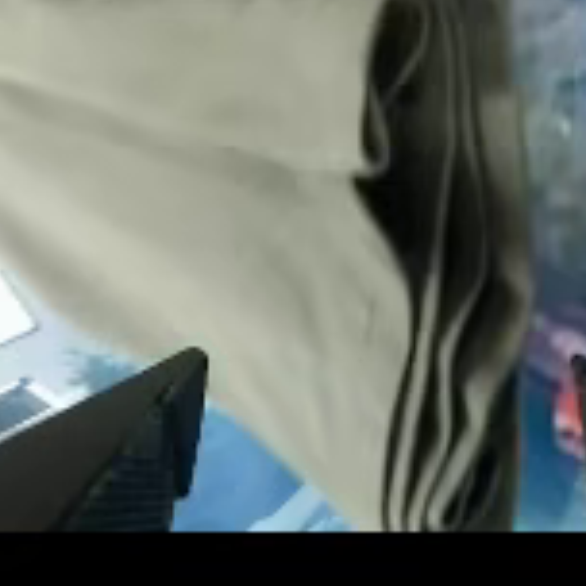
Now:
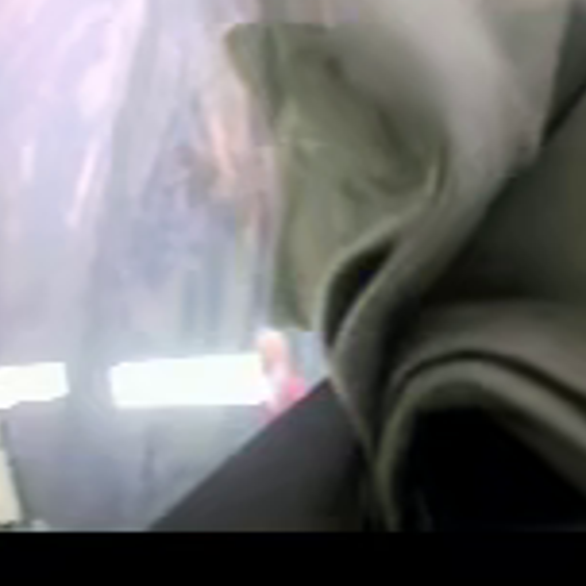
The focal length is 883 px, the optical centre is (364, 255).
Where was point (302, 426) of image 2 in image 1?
on the gripper
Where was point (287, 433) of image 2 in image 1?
on the gripper
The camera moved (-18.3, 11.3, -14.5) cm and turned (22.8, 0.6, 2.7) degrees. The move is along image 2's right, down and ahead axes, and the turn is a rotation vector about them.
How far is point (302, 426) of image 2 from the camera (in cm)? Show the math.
In image 1: it moves with the camera, so can't triangulate
Depth ≈ 12.8 cm
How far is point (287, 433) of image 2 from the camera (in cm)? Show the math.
In image 1: it moves with the camera, so can't triangulate
Depth ≈ 12.4 cm
